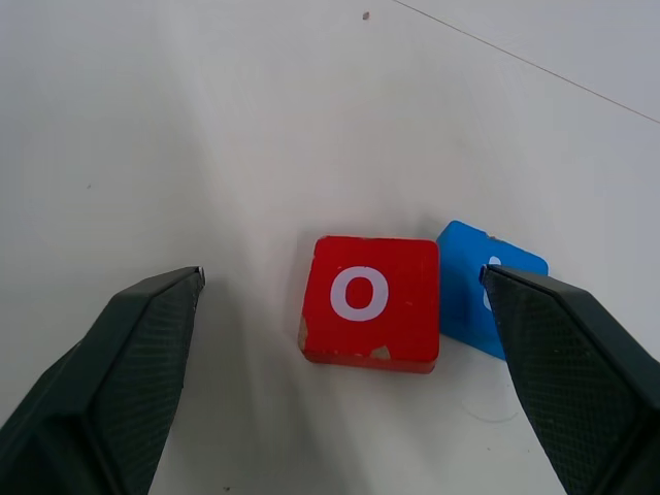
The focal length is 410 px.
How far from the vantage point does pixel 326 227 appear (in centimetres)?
11.9

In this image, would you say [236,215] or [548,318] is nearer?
[548,318]

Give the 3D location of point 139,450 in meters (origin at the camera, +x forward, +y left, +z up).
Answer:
(0.065, 0.030, -0.033)

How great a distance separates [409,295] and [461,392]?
0.03 metres

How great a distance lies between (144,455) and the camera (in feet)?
0.22

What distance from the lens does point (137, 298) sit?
74 mm

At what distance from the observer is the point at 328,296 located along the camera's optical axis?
9.5cm

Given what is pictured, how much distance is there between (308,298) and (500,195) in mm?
78

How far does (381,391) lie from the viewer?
10.1 cm

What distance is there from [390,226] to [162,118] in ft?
0.26

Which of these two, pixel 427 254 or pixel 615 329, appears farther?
pixel 427 254

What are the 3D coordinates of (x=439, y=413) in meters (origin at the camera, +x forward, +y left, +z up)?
(0.100, -0.028, -0.041)

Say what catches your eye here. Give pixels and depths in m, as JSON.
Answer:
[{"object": "blue tile", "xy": [476, 301], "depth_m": 0.104}]

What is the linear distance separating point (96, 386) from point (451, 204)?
0.353ft

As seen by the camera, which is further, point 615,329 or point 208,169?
point 208,169

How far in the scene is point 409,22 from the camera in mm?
164

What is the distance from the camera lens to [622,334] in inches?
2.56

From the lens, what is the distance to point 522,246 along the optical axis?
5.00 inches
